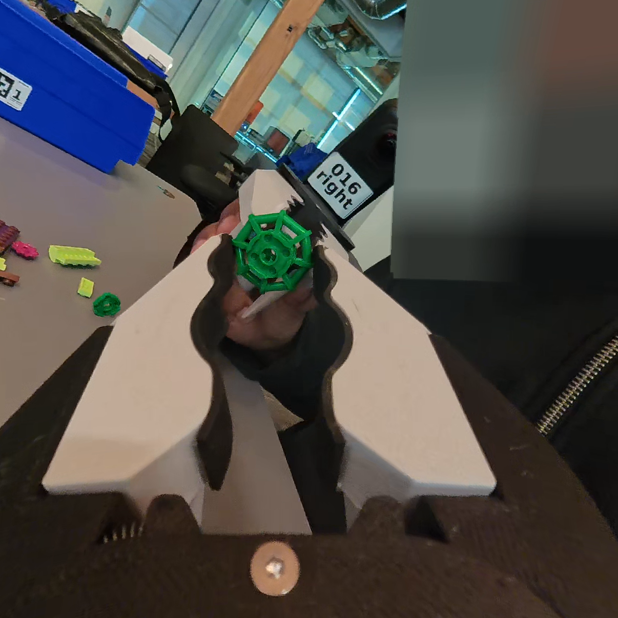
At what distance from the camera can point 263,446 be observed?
26.1 centimetres

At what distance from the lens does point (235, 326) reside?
11.22 inches

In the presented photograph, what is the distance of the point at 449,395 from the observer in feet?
0.267

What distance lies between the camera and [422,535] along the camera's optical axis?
0.226 ft

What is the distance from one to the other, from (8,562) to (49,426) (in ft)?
0.071

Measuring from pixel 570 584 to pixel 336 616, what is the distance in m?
0.031

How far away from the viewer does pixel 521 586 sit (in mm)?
53

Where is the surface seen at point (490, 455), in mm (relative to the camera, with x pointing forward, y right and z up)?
(71, 29, -23)

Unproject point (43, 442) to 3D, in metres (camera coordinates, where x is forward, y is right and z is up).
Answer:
(0.067, -0.045, -0.022)

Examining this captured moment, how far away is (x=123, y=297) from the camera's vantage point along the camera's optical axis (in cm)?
28.7

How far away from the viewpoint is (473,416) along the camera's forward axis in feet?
0.255

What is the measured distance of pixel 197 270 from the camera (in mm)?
111

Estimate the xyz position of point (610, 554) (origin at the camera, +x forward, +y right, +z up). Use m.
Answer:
(0.060, 0.040, -0.032)

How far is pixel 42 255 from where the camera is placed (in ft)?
0.847
